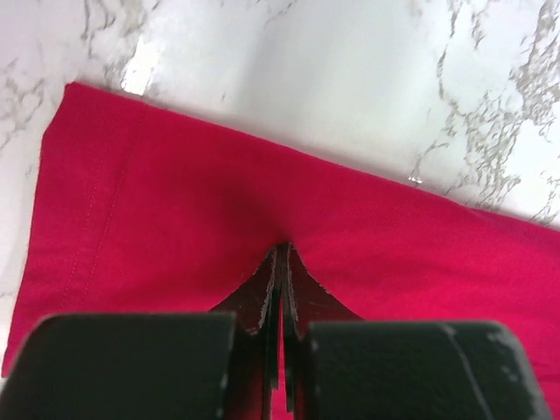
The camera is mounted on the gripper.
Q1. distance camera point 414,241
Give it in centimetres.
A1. ~15.8 cm

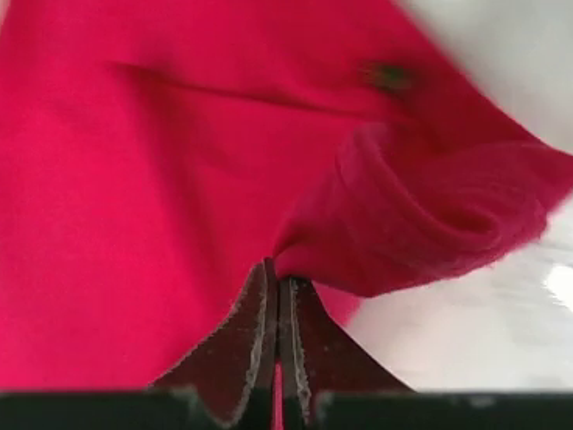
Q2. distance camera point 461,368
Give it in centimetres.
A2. ~21.8 cm

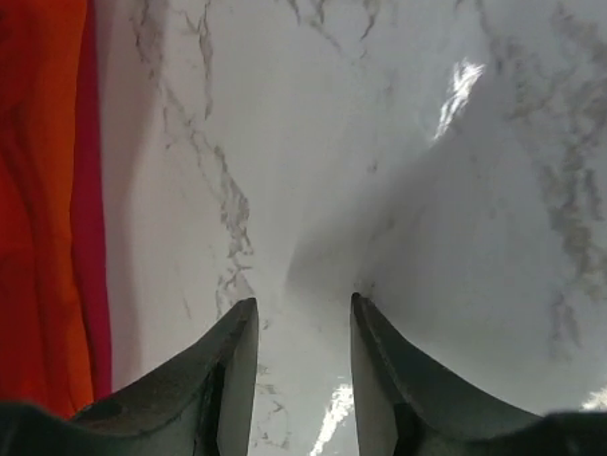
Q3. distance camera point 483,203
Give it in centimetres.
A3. ~12.6 cm

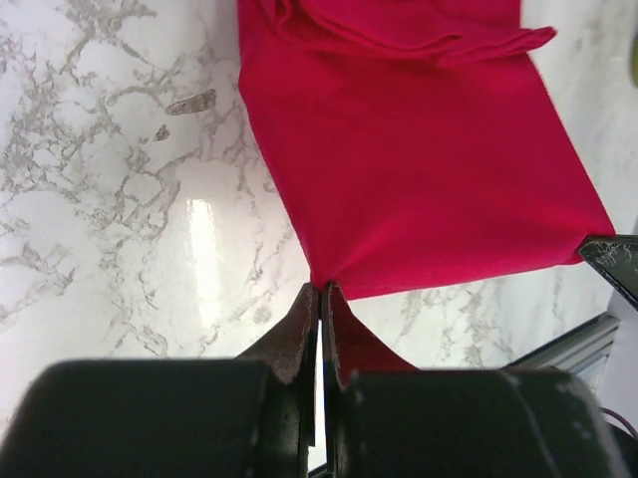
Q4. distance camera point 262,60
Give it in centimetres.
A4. ~19.1 cm

